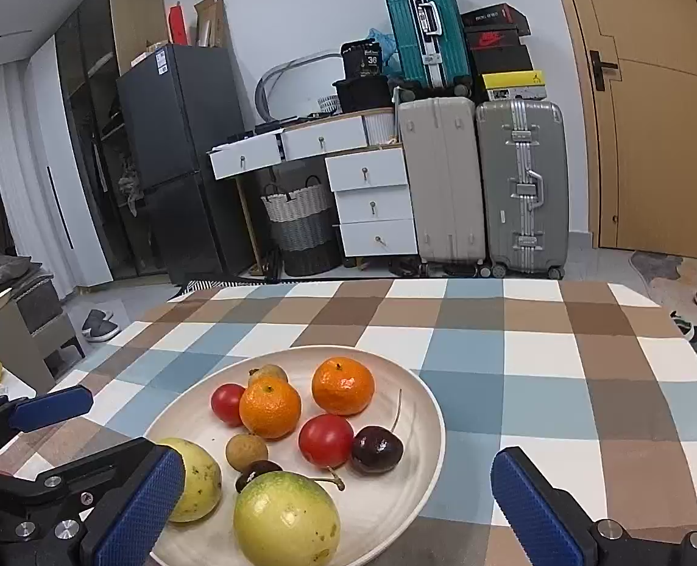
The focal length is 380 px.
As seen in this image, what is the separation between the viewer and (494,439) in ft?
0.70

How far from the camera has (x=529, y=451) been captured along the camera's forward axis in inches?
7.76

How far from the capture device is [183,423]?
25.8 cm

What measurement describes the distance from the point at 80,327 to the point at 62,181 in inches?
59.39

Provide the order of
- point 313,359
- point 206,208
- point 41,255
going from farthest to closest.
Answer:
point 41,255, point 206,208, point 313,359

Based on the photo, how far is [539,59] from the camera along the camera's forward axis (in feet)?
5.15

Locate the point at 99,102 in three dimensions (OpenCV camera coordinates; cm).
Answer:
(-192.0, -154.6, 224.1)

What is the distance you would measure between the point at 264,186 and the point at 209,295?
1.70m

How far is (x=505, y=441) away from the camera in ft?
0.69

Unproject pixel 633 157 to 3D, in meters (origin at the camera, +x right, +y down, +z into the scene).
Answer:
(1.552, -0.778, 1.541)

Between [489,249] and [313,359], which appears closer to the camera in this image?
[313,359]

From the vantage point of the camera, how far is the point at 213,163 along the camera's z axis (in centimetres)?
190.3

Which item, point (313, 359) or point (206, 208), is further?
point (206, 208)

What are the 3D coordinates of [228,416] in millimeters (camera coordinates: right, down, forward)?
(-90, 98, 256)

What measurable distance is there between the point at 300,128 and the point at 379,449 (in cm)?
172.4

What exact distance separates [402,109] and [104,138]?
229.3 centimetres

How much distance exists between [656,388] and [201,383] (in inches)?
14.73

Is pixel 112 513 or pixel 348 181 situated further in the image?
pixel 348 181

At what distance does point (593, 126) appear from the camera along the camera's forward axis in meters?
1.58

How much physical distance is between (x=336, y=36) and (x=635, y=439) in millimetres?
2329

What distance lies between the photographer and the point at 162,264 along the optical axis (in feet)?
8.37

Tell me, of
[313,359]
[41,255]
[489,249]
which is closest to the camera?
[313,359]

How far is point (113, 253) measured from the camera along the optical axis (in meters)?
2.73
